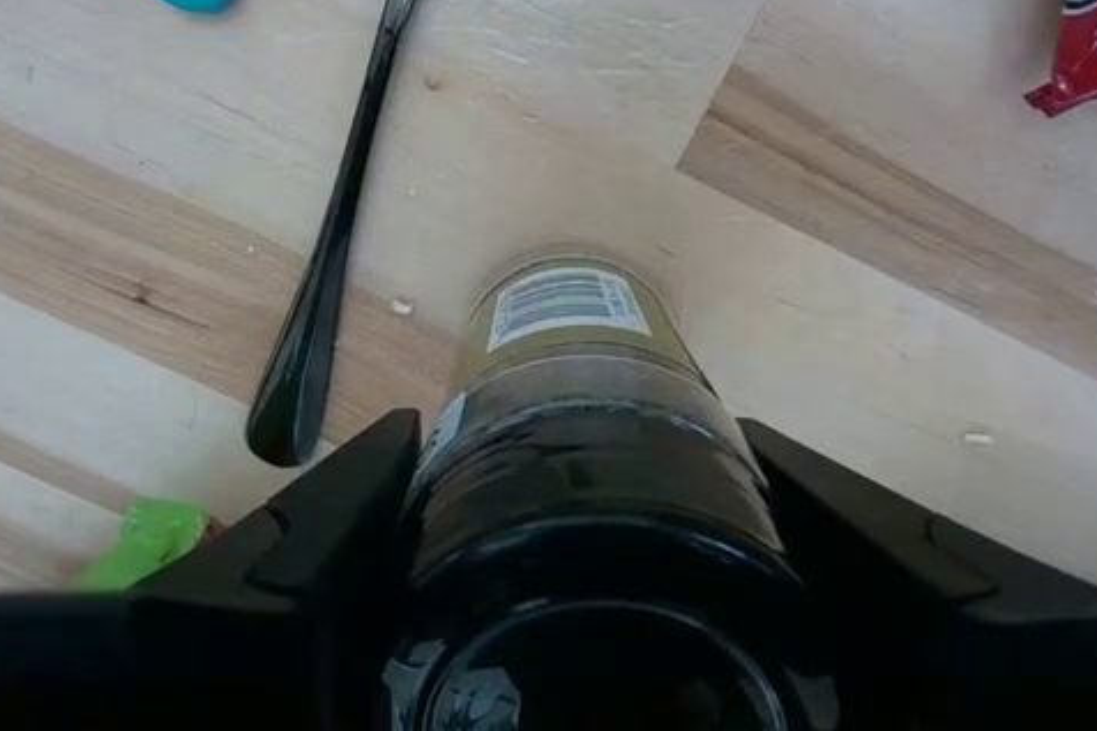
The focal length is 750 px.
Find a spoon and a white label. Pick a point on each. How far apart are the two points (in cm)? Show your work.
Spoon: at (286, 439), depth ≈ 17.4 cm
White label: at (575, 296), depth ≈ 12.0 cm
Gap in the image plane ≈ 6.9 cm
Depth gap = 17.4 − 12.0 = 5.4 cm
Distance = √(gap in the image plane² + depth gap²) = √(6.9² + 5.4²) = 8.8 cm
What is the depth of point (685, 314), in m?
0.160
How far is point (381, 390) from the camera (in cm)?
17.1
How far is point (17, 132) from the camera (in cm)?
15.8
